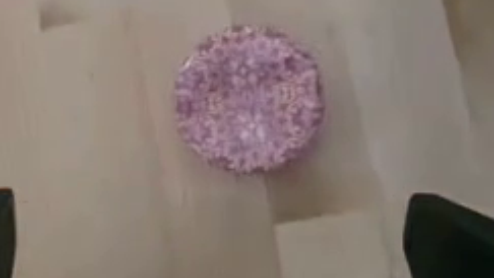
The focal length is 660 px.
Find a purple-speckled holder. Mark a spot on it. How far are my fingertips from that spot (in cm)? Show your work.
Where the fingertips would meet: at (219, 222), depth ≈ 10.9 cm
Purple-speckled holder: at (251, 104), depth ≈ 26.8 cm
Forward = object depth - fingertip depth = 26.8 - 10.9 = 15.9 cm
Right of the fingertips ≈ 2.8 cm
Down from the fingertips ≈ -2.1 cm
Distance = √(forward² + right² + down²) = √(15.9² + 2.8² + (-2.1)²) = 16.3 cm
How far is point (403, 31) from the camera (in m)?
0.296
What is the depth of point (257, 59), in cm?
27.0
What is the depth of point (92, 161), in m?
0.320
